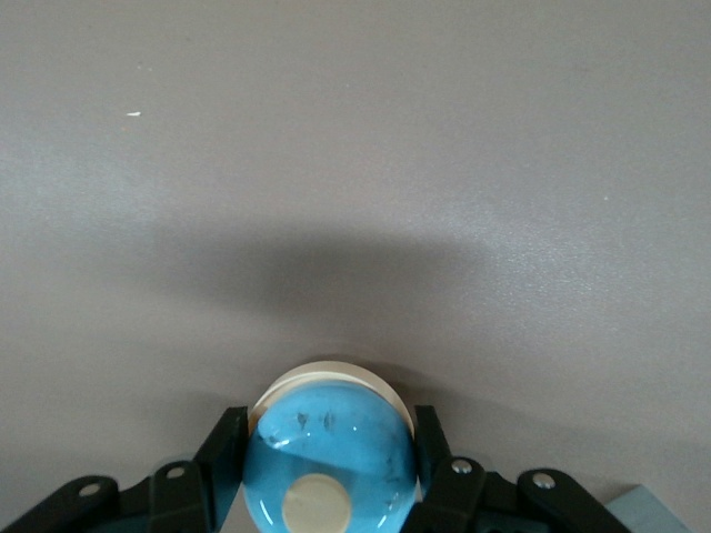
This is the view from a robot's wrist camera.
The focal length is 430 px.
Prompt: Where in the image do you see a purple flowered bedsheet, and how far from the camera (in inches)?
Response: I can't see the purple flowered bedsheet here.

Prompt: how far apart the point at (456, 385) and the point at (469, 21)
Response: ~5.8 in

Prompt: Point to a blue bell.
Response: (329, 455)

